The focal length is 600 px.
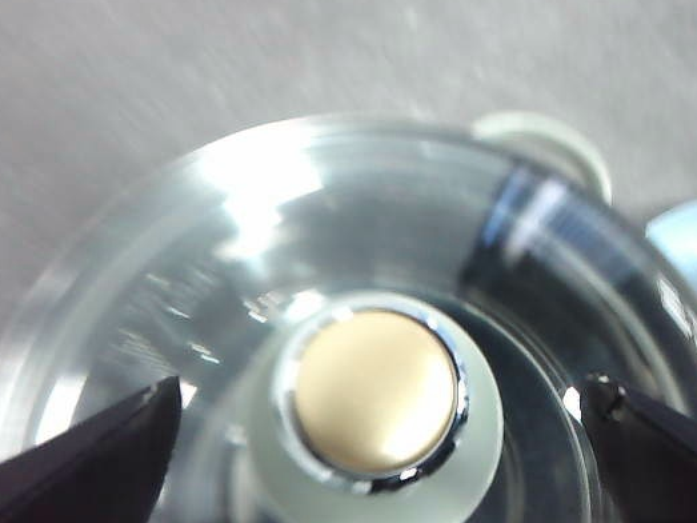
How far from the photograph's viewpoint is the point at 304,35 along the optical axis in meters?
0.458

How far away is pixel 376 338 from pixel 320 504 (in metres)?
0.046

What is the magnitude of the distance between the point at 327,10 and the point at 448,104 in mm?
127

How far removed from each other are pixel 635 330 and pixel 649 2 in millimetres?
360

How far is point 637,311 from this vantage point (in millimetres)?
217

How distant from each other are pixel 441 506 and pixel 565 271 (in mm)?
118

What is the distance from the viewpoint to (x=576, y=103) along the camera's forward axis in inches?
16.67

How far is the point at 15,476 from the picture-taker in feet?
0.297

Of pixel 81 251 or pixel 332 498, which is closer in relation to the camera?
pixel 332 498

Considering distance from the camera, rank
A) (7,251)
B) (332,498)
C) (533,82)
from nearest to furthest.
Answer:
(332,498), (7,251), (533,82)

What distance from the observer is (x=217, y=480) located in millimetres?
268

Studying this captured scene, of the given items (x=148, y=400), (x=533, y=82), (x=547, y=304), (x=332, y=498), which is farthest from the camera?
(x=533, y=82)

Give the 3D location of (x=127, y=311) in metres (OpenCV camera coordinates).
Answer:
(-0.076, 0.017, 0.215)

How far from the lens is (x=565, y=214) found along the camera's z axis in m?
0.230

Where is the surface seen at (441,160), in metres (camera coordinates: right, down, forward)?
(0.037, -0.040, 0.240)

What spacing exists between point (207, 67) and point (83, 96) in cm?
8.7

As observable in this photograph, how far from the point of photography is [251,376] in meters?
0.175

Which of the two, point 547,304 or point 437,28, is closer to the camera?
point 547,304

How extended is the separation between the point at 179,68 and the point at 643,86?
13.13 inches

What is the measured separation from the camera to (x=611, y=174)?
39.6 centimetres

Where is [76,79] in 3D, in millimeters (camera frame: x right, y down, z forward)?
(-191, -128, 443)

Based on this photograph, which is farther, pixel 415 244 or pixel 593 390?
pixel 415 244

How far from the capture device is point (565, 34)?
45.2 cm
